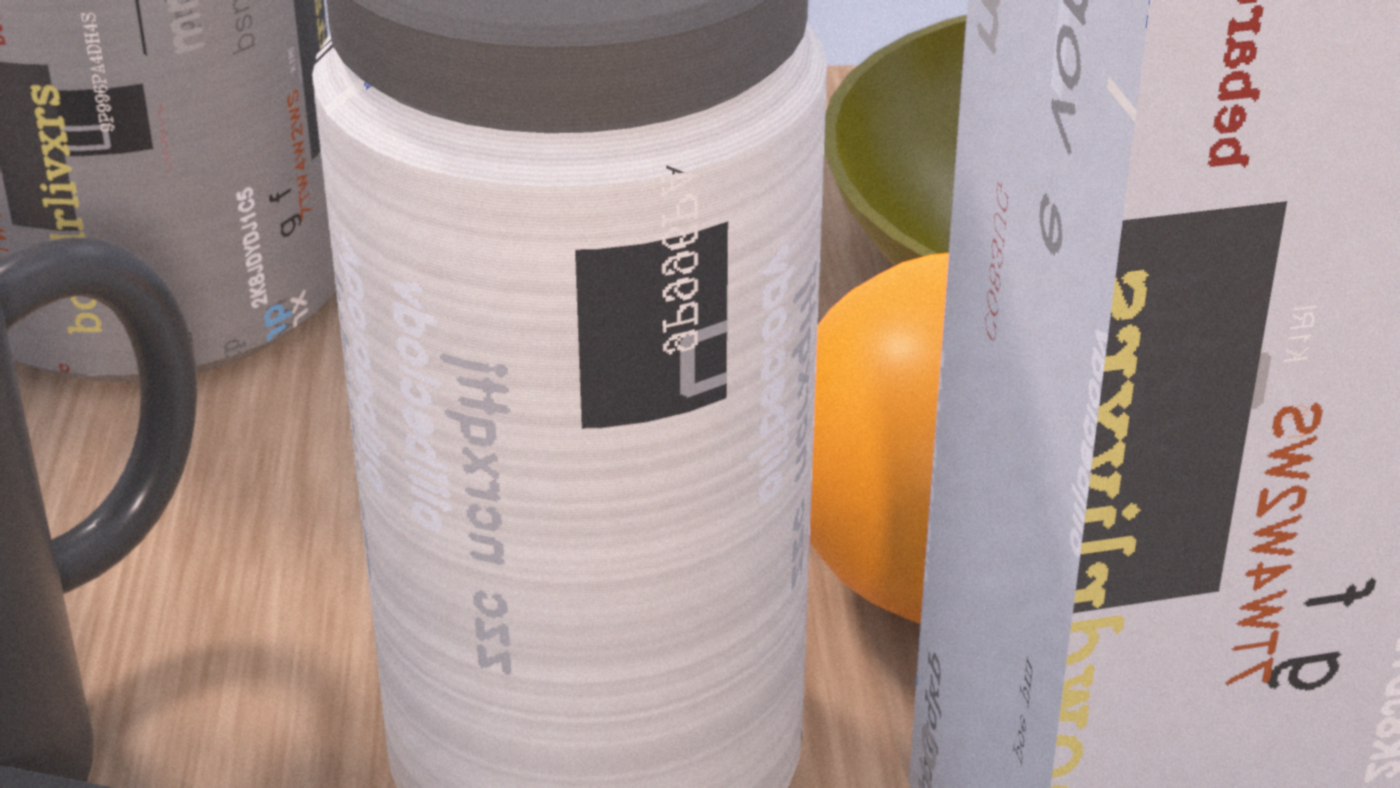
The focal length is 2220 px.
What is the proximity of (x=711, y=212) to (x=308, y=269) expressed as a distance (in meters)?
0.211

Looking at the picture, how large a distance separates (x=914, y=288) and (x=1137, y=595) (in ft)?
0.376

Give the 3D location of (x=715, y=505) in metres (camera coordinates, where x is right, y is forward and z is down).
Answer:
(0.002, 0.316, 0.016)

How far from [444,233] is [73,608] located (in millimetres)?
165

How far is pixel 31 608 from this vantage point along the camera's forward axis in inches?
13.72

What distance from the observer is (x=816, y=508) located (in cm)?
38.8

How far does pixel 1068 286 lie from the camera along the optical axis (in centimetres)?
27.0

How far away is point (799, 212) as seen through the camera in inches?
11.94

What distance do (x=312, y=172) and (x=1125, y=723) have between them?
241 millimetres

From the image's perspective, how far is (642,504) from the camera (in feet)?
1.015

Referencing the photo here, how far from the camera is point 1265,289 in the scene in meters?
0.260

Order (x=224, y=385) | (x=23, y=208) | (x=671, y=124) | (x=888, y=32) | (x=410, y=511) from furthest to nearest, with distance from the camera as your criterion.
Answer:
(x=888, y=32) > (x=224, y=385) > (x=23, y=208) > (x=410, y=511) > (x=671, y=124)

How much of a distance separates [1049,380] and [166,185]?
0.226 meters

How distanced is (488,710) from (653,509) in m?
0.046

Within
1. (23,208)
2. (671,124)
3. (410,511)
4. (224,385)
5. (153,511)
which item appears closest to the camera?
(671,124)

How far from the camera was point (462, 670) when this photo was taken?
33.2 centimetres

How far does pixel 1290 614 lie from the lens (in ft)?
0.959

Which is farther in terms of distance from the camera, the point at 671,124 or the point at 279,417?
the point at 279,417

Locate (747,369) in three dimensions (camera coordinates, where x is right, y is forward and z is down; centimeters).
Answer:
(0.7, 30.7, -0.3)

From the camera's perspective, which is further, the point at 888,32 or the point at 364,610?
the point at 888,32

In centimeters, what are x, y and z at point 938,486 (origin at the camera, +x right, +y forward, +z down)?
(3.6, 33.7, 1.4)

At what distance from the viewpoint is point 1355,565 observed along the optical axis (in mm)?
290

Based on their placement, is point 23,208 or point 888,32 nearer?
point 23,208
